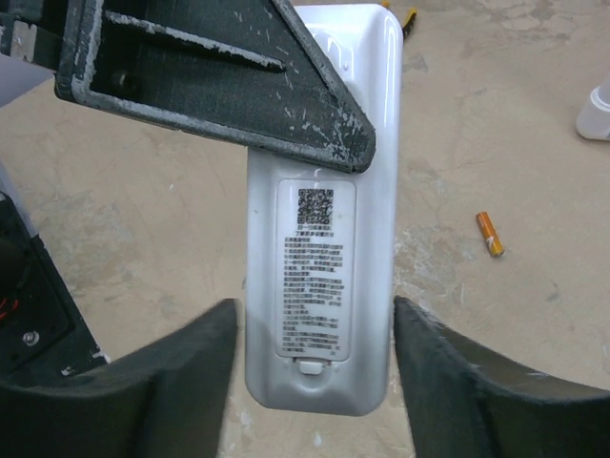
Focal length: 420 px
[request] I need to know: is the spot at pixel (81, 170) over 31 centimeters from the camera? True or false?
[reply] True.
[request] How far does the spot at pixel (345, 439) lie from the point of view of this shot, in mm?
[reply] Somewhere near 315 millimeters.
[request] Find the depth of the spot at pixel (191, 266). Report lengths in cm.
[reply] It's 40.9 centimeters away.
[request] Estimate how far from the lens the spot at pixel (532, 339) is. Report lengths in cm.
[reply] The spot at pixel (532, 339) sits about 32.5 centimeters away.
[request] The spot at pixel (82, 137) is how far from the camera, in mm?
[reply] Somewhere near 518 millimeters.
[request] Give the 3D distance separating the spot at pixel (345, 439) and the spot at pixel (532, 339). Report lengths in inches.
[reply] Best guess: 6.7 inches.
